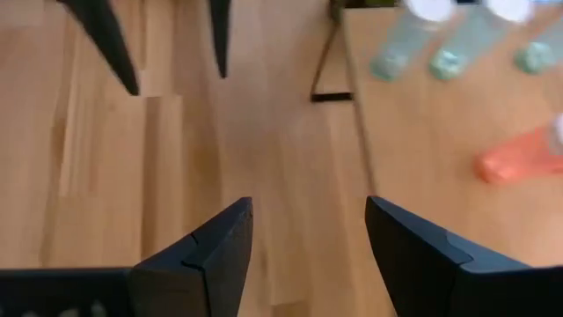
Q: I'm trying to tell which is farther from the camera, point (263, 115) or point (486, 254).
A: Point (263, 115).
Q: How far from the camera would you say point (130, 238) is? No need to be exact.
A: 12 in.
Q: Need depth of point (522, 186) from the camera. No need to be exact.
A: 7 in.
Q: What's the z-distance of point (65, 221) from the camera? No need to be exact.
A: 12 in.
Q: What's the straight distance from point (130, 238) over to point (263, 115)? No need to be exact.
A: 8 in.
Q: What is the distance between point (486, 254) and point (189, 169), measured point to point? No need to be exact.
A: 12 in.
